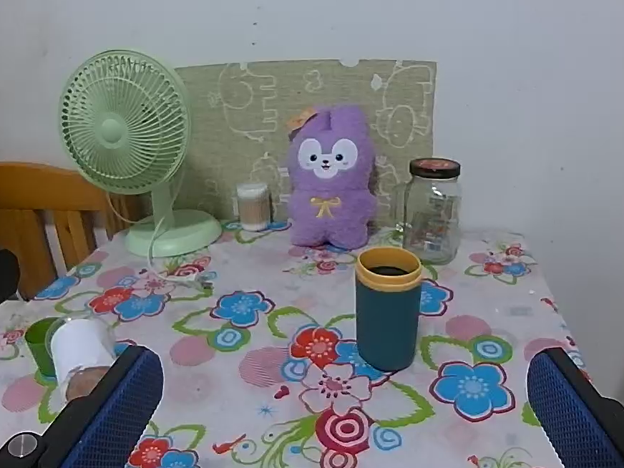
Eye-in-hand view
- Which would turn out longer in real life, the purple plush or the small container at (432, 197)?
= purple plush
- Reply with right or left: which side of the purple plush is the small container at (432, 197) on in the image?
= right
